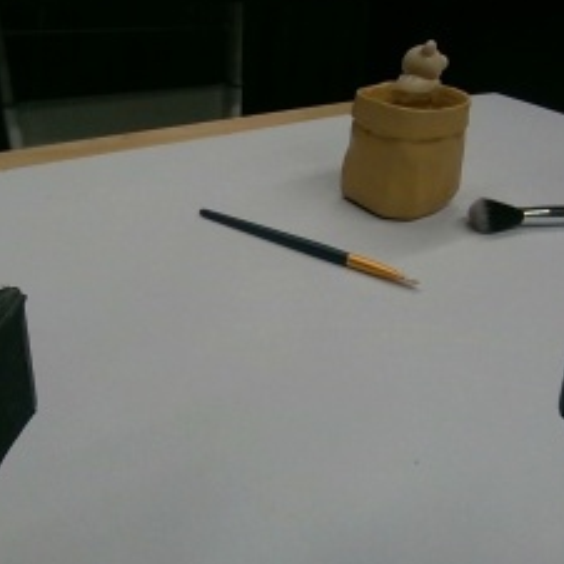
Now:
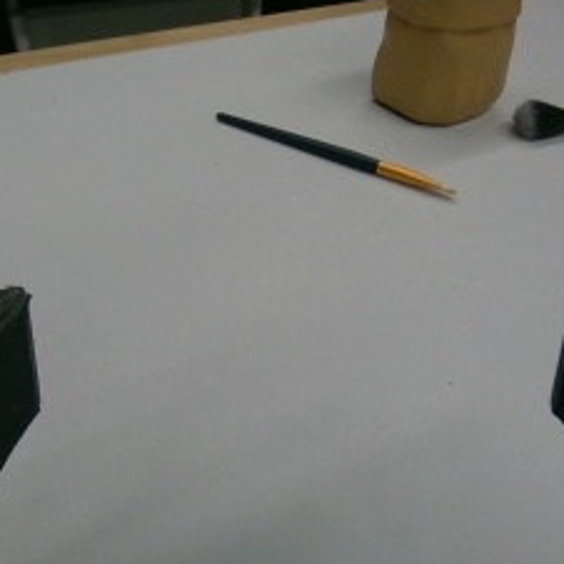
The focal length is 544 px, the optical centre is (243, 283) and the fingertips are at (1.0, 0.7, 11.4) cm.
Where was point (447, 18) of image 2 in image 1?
[405, 130]
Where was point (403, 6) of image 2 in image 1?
[365, 119]
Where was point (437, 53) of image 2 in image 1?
[397, 159]
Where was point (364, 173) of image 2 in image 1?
[336, 265]
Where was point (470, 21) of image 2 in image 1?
[424, 132]
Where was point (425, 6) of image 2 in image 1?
[385, 120]
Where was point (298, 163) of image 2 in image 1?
[274, 255]
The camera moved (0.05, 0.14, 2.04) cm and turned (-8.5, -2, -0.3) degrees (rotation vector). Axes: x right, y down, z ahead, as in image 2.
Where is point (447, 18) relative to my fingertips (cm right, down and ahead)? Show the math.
Same point in image 1: (405, 130)
Lens distortion: small
Without the rotation = (405, 130) rotated by (8.5, 2, 0.3) degrees = (437, 37)
Disparity in y = 37 − 18 = 19 px
Pixels from centre = 37 − 283 = -246 px
Depth = (focal length × move down − pixels from centre × move ahead) ÷ disparity = (544 × 0.14 − (-246) × 2.04) ÷ 19 = (76.16 − (-501.84)) ÷ 19 = 578 ÷ 19 = 30.4 cm
Right of the camera ≈ 11.6 cm
Down from the camera ≈ -14.9 cm
Offset = (right, down, depth) − fingertips = (11.6, -14.9, 30.4) − (1.0, 0.7, 11.4) = (10.6, -15.6, 19.0) cm
Between the fingers? no
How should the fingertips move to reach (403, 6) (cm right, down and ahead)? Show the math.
Same point in image 1: (365, 119)
Lens distortion: small, but the parallax is too slight for a reliable depth
Estimated depth ≈ 30.9 cm
Right of the camera ≈ 9.2 cm
Down from the camera ≈ -15.9 cm
Offset = (right, down, depth) − fingertips = (9.2, -15.9, 30.9) − (1.0, 0.7, 11.4) = (8.2, -16.6, 19.5) cm
Between the fingers? no
